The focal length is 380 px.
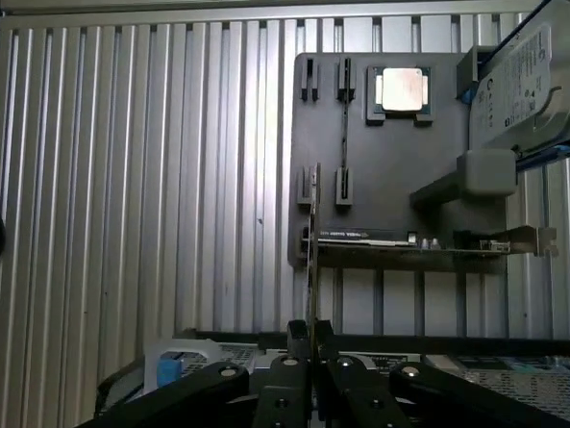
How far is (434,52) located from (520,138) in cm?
15.5

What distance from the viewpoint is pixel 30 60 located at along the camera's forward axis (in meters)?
0.42

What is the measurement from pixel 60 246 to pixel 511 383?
1.406 feet

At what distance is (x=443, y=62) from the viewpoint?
38.0 centimetres

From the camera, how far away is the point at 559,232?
1.194ft

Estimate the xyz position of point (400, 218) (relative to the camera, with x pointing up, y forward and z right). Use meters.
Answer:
(-0.005, 0.366, 0.111)

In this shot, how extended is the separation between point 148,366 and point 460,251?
0.24 m

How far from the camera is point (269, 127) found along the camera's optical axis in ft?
1.29

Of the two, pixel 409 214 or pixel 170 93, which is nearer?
pixel 409 214

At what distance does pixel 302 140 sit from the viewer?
38.2 centimetres

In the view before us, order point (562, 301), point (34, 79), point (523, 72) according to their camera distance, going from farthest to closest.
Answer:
point (34, 79) > point (562, 301) > point (523, 72)

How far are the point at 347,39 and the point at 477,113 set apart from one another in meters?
0.15

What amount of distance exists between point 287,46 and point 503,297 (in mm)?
331

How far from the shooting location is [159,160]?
1.295 feet

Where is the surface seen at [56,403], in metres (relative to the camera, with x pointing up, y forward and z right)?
(-0.193, 0.373, -0.233)

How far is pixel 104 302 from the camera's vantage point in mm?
381

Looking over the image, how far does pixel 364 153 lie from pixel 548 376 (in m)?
0.24

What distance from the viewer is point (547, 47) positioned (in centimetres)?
25.6

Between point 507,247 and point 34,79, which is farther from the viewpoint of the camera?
point 34,79

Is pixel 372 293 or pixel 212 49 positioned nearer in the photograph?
pixel 372 293

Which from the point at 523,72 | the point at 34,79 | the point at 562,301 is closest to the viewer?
the point at 523,72

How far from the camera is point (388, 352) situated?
0.35 metres

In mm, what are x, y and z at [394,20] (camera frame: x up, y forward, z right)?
(200, 396, 114)
